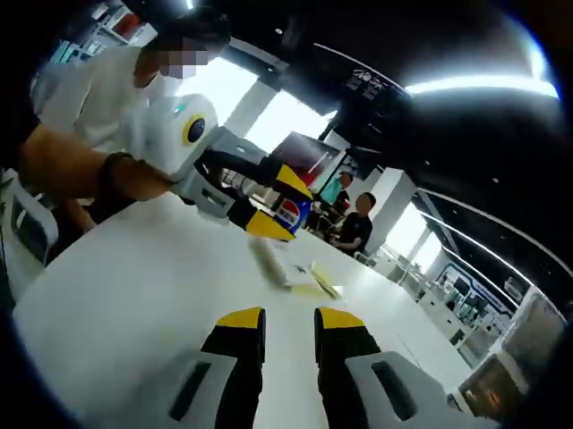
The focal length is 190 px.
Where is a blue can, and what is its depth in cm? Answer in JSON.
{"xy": [291, 214], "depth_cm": 40.4}
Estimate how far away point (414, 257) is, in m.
4.45
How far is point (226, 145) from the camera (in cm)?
17.6
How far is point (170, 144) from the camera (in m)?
0.12
